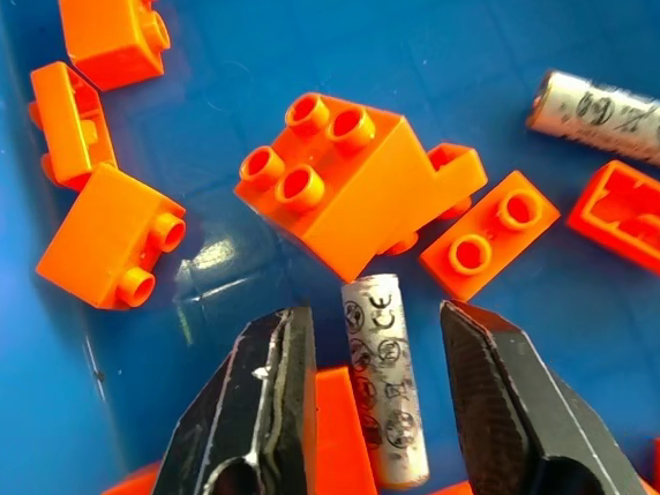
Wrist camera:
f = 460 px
With the gripper opened to 1.6 centimetres, will the brick at (340, 189) fit between the fingers? Yes or no?
Answer: No
